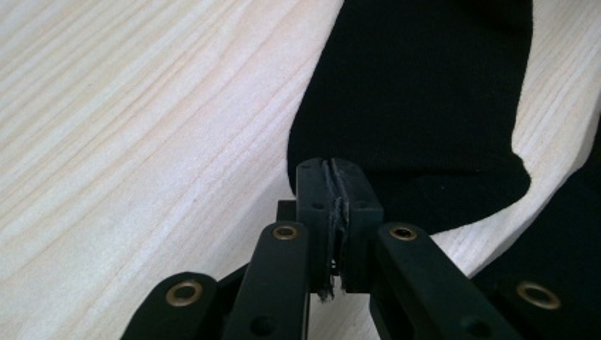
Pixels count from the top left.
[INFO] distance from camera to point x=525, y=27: 5 inches.
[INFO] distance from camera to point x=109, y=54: 5 inches.
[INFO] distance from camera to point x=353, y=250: 3 inches.
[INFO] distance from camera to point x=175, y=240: 4 inches.
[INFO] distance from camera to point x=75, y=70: 5 inches.
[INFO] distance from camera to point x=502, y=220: 4 inches.
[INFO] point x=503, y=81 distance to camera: 5 inches.
